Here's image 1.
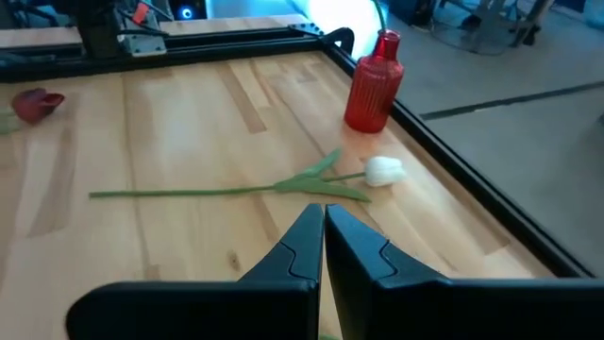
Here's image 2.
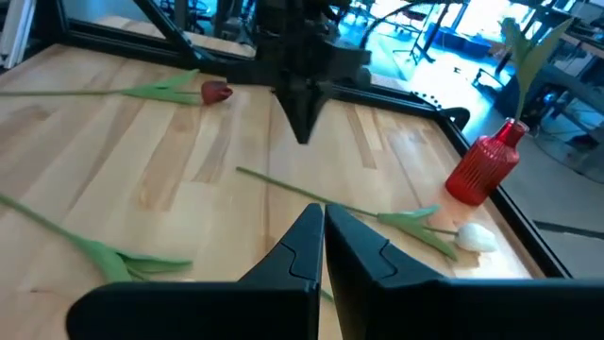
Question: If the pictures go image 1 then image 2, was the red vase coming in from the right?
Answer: no

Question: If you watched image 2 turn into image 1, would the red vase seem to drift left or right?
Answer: left

